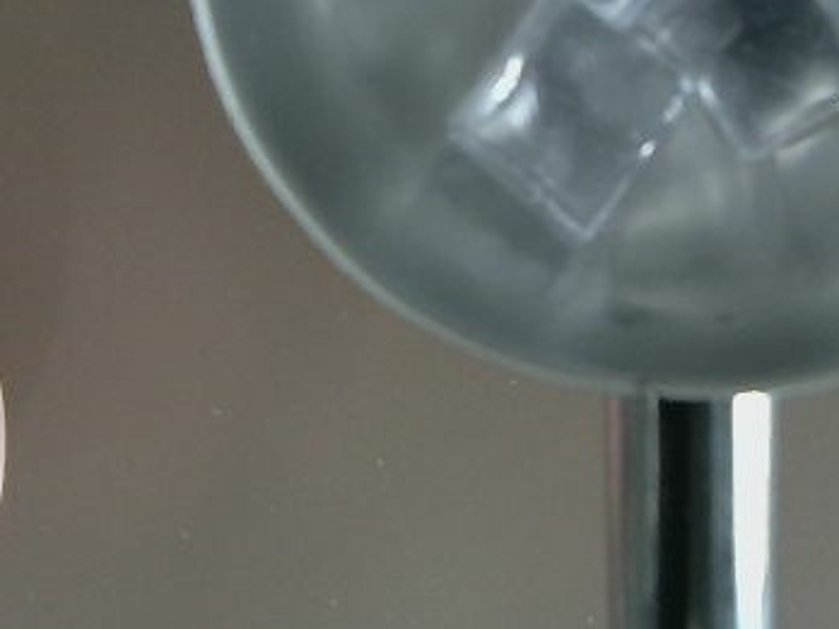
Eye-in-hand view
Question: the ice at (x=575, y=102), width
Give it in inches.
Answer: 0.7 inches

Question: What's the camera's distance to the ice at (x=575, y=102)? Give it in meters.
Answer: 0.108 meters

